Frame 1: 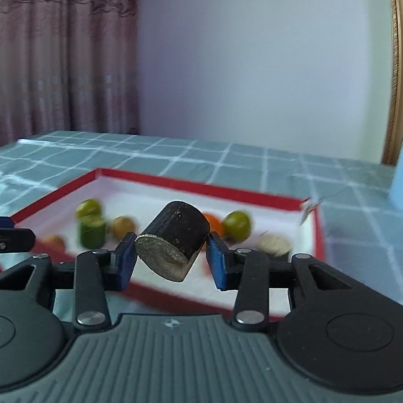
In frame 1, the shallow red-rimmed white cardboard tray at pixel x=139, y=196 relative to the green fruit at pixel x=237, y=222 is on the left.
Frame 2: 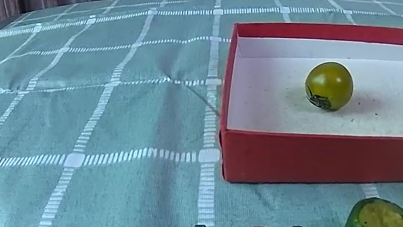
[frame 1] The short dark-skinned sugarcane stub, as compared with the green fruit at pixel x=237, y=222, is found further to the left in the image.
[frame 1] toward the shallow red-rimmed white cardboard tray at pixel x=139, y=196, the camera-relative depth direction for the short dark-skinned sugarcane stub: farther
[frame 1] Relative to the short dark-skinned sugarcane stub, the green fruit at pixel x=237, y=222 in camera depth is farther.
